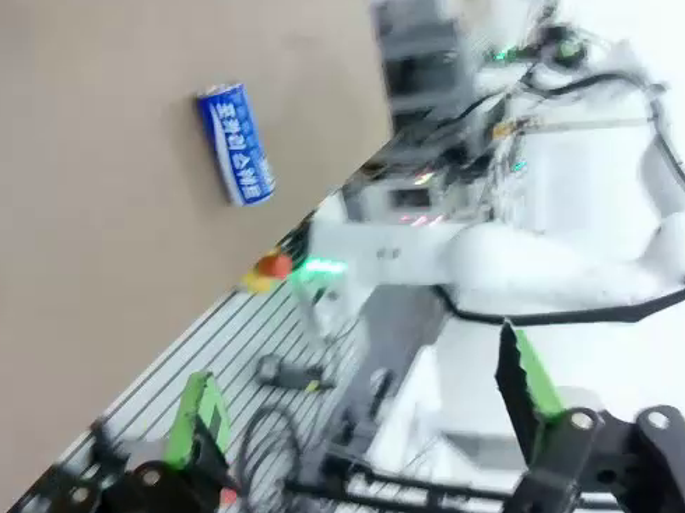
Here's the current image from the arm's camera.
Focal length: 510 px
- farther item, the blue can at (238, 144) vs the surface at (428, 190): surface at (428, 190)
